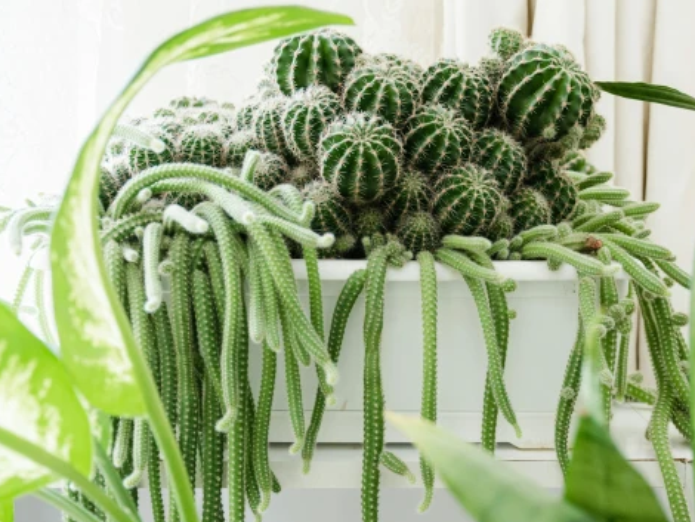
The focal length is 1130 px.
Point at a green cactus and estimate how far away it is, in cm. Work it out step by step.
Position in the image: (544, 93)
Opposite edges: (540, 139), (547, 45)
Apparent span = sqrt((547 - 540)**2 + (139 - 45)**2) = 94 px
Actual span ~ 7.8 cm
Depth = focal length * actual span / apparent span = 1130 * 7.8 / 94 = 93.8 cm
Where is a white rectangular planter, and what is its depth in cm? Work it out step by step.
Position in the image: (456, 355)
Opposite edges: (252, 361), (642, 411)
Apparent span = sqrt((642 - 252)**2 + (411 - 361)**2) = 393 px
Actual span ~ 30.8 cm
Depth = focal length * actual span / apparent span = 1130 * 30.8 / 393 = 88.6 cm
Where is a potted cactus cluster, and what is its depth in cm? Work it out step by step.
Position in the image: (373, 212)
Opposite edges: (53, 342), (609, 176)
Apparent span = sqrt((609 - 53)**2 + (342 - 176)**2) = 580 px
Actual span ~ 44.7 cm
Depth = focal length * actual span / apparent span = 1130 * 44.7 / 580 = 87.1 cm
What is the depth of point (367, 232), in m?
0.892
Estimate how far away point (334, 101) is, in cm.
90.5
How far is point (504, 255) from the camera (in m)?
0.882
